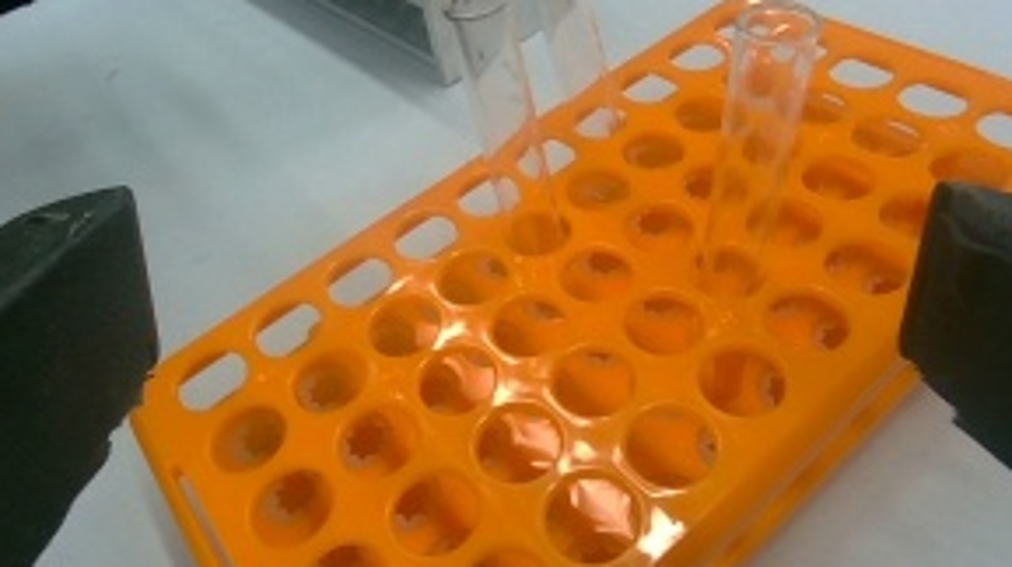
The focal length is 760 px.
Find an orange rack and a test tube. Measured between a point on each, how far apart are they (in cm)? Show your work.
Orange rack: at (481, 442), depth ≈ 16.6 cm
Test tube: at (481, 12), depth ≈ 16.1 cm
Difference across the image ≈ 9.2 cm
Depth difference = 16.6 - 16.1 = 0.5 cm
Straight-line distance = sqrt(difference across the image^2 + depth difference^2) = sqrt(9.2^2 + 0.5^2) = 9.2 cm
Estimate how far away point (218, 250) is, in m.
0.30
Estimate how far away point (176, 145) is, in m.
0.36
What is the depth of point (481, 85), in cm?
17.3
